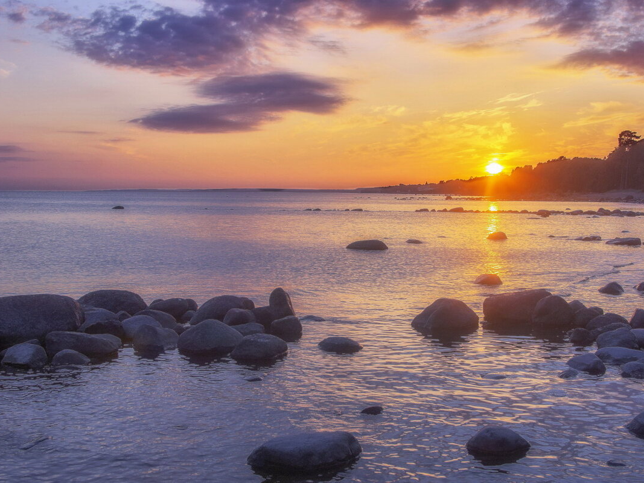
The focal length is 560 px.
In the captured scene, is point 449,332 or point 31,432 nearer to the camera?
point 31,432

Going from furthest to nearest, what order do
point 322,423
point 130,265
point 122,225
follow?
point 122,225
point 130,265
point 322,423

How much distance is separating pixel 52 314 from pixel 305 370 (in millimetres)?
6782

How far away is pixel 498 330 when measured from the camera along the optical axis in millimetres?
15035

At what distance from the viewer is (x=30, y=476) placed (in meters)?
7.19

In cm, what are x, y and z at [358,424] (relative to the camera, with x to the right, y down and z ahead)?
(56, 281, 860)

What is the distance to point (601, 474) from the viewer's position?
7022 mm

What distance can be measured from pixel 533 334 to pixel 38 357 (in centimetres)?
1192

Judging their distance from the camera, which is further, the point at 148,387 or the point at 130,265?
the point at 130,265

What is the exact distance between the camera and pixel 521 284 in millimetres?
22977

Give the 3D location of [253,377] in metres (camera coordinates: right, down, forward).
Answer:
(-1.33, 2.67, 11.03)

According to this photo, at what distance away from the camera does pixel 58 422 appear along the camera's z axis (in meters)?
8.88

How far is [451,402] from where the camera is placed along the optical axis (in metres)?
9.51

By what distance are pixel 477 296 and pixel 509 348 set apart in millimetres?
6955

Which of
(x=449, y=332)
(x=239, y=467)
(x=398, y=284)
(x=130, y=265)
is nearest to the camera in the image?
(x=239, y=467)

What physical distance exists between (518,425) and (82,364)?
8841mm

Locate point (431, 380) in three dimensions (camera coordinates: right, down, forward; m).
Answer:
(2.11, 2.66, 10.74)

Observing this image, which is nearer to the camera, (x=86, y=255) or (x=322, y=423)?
(x=322, y=423)

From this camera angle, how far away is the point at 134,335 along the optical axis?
1369 cm

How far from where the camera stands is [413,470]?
719 cm

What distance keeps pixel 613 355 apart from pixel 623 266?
18.8 meters

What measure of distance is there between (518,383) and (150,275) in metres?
18.9

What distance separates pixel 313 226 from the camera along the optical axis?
217ft
